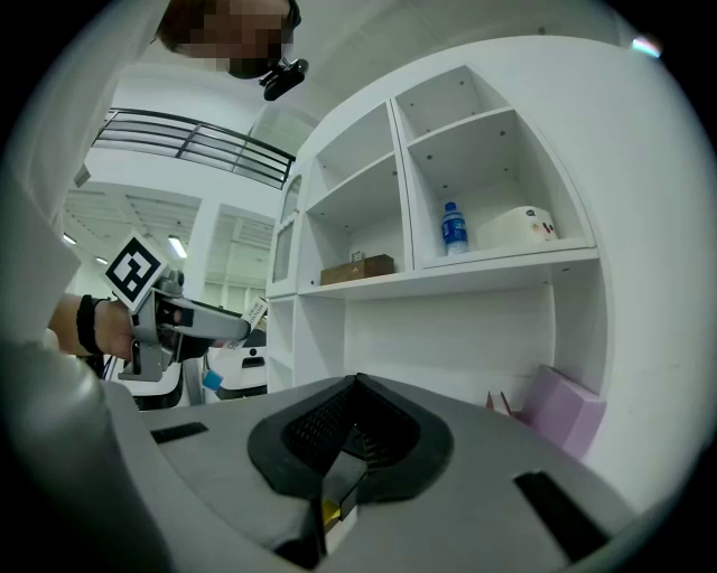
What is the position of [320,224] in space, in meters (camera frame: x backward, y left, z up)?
(-0.654, 0.156, 0.255)

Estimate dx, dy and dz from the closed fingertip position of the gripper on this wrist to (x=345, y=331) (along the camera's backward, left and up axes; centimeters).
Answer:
(-63.0, 5.4, -14.7)

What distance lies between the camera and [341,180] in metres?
0.774

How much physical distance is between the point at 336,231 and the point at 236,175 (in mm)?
2146

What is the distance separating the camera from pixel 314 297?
59.7 centimetres

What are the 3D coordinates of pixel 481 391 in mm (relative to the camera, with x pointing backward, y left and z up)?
(-363, -337, -289)

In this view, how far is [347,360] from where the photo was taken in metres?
0.709

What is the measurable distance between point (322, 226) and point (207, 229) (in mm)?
1733

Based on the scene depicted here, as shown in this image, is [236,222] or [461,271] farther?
[236,222]

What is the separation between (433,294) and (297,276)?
0.450m

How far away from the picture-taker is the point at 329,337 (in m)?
0.628

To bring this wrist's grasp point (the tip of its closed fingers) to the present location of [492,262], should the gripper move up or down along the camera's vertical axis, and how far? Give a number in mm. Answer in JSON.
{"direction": "up", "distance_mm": 88}

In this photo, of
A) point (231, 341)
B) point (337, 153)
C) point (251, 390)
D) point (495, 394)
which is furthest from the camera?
point (251, 390)

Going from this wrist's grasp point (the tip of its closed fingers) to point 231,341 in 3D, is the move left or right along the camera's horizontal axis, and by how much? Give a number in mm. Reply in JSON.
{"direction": "left", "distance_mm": 142}

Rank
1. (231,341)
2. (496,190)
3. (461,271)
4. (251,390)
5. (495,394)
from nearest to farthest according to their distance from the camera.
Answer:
(231,341) → (461,271) → (495,394) → (496,190) → (251,390)

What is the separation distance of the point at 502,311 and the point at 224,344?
574 millimetres

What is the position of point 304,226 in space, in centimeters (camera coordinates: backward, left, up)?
(-59.3, 20.5, 22.5)

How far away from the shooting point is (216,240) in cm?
255.0

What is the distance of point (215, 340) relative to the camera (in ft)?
0.485

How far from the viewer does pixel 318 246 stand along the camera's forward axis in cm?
63.6

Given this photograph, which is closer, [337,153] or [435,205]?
[435,205]

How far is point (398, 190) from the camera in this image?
0.489 m

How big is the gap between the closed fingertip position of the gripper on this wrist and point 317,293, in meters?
0.427

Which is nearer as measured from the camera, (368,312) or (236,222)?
(368,312)

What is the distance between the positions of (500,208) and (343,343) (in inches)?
28.25

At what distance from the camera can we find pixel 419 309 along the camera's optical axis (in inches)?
20.90

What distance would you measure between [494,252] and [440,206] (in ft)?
1.124
